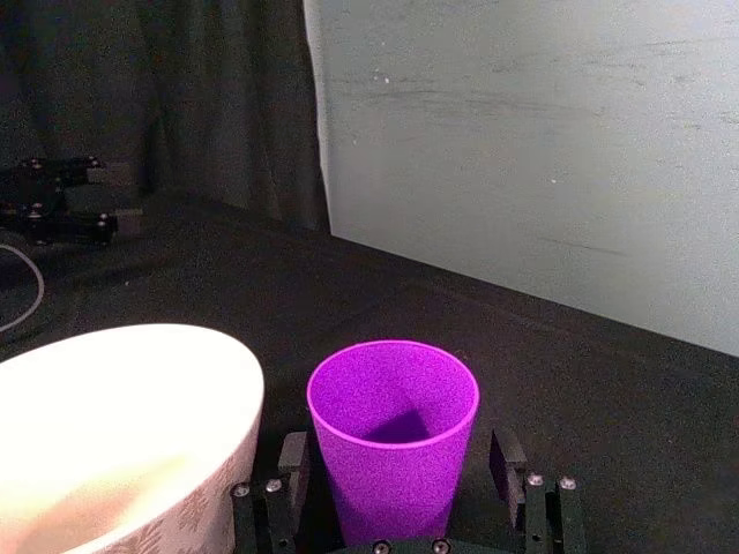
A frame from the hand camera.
d(the surface at (102, 435), the surface at (495, 225)) (inches) = 26
the surface at (413, 459) distance from viewpoint (inches) = 6
depth of the surface at (265, 29) (inches) = 33
farther of the surface at (462, 373) and the surface at (390, 79) = surface at (390, 79)
